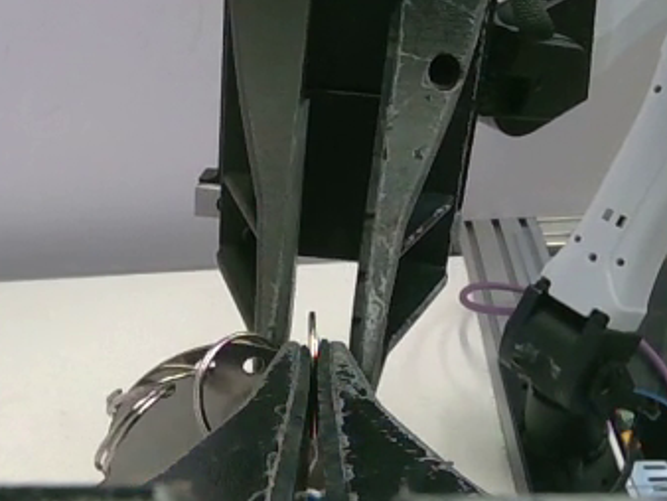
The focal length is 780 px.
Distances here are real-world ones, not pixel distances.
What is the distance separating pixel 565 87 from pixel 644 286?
241mm

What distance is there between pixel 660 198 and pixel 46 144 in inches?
22.98

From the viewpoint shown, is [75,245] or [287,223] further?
[75,245]

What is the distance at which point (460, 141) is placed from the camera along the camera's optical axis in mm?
206

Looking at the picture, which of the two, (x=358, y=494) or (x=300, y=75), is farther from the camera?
(x=300, y=75)

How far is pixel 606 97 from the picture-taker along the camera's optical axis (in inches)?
30.72

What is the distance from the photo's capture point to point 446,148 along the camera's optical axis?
20.5 centimetres

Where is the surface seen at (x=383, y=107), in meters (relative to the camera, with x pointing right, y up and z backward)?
(0.012, 0.033, -0.180)

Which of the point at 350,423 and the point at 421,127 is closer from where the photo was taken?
the point at 350,423

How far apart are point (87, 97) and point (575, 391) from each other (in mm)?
524

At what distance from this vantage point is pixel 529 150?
2.689 feet

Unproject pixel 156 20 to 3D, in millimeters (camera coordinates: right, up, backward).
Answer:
(-161, 209, -704)

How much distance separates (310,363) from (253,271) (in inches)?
3.10

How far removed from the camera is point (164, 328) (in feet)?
2.477

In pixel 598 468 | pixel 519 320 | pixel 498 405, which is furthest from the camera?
pixel 498 405

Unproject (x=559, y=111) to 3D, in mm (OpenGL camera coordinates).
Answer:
(93, 58, -323)

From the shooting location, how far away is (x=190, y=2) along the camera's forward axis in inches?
27.35

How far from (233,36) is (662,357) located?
0.616 meters

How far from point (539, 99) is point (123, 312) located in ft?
1.846

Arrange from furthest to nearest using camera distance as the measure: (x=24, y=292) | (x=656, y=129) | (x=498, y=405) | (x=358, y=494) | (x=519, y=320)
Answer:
(x=24, y=292) → (x=498, y=405) → (x=519, y=320) → (x=656, y=129) → (x=358, y=494)

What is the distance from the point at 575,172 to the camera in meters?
0.835

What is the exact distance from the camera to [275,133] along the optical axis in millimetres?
176

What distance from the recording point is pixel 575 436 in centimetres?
57.3
